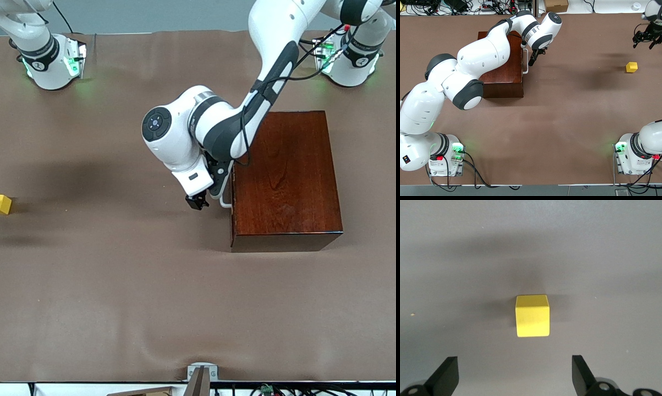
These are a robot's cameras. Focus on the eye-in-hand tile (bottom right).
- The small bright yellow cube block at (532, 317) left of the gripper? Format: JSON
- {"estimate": false}
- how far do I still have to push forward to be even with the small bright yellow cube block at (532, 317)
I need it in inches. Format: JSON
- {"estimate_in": 4.7}
